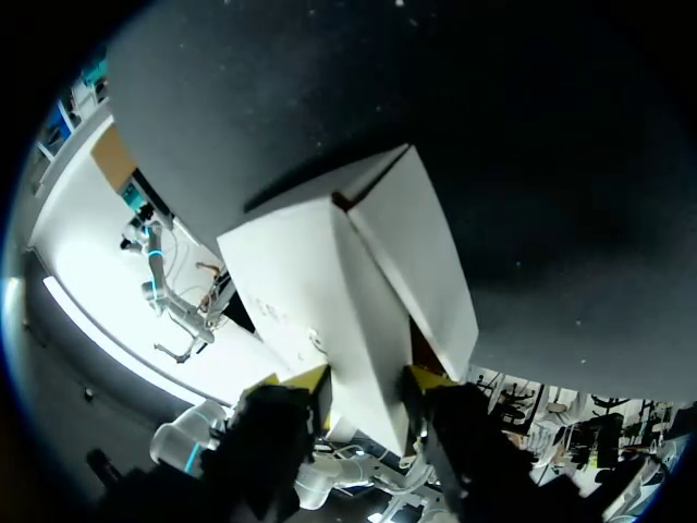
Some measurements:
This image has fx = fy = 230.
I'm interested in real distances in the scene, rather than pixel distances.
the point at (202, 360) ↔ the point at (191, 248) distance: 1.545 m
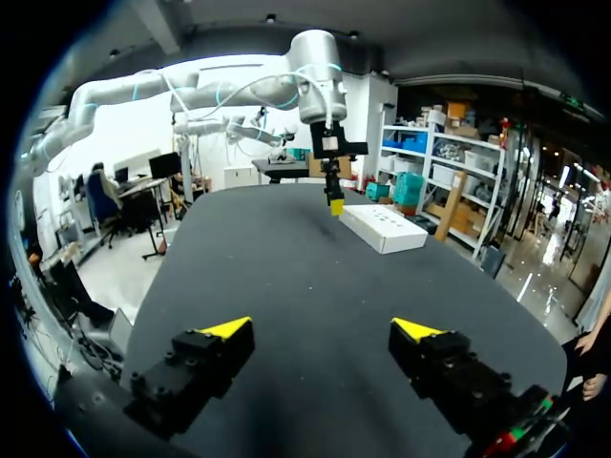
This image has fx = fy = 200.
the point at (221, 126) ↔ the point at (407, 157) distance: 2.960 m
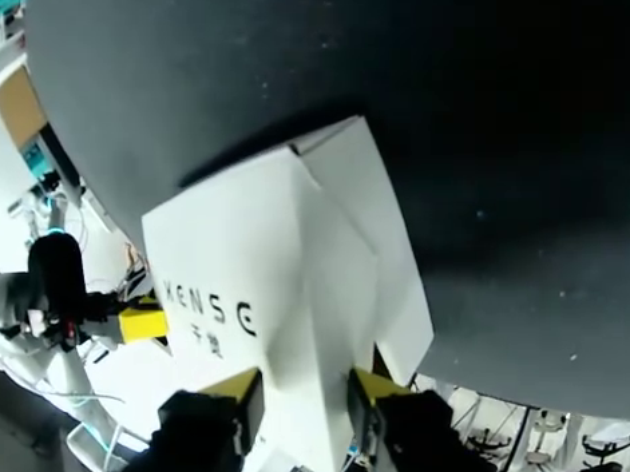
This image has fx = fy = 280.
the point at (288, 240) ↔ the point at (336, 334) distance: 0.037 m
